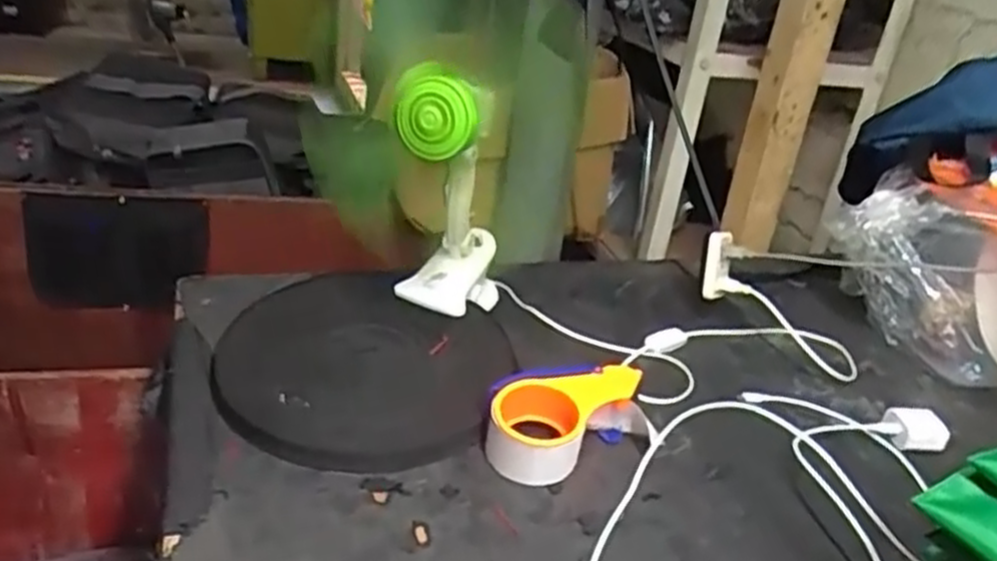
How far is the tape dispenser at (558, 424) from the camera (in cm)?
68.7
